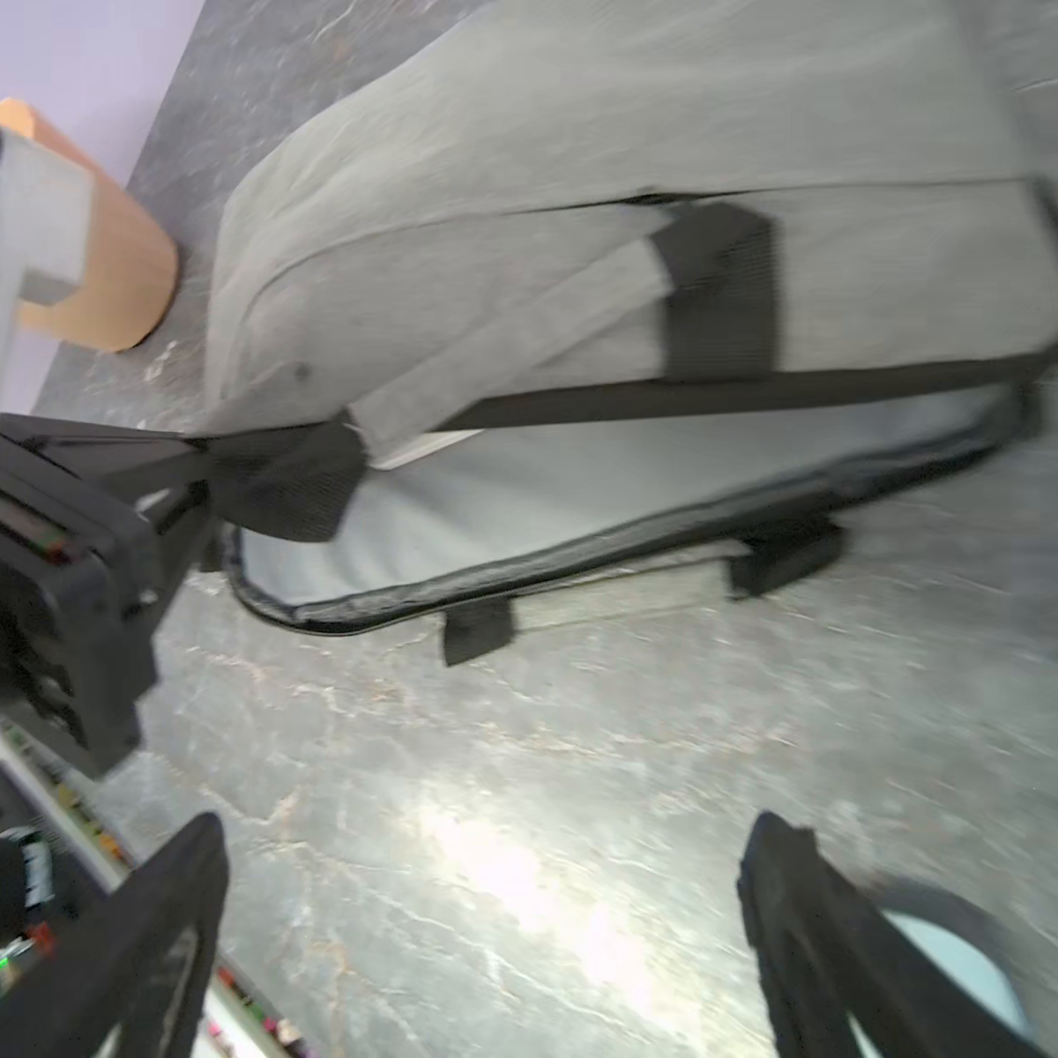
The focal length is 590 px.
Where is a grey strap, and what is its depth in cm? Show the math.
Pixel: (577, 310)
Edges: (360, 433), (660, 260)
Apparent size = √((660 − 360)² + (433 − 260)²) = 346 px
True size ≈ 10.2 cm
Depth = focal length × true size / apparent size = 590 × 10.2 / 346 = 17.4 cm
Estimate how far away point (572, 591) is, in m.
0.283
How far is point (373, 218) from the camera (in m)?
0.203
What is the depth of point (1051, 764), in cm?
20.1
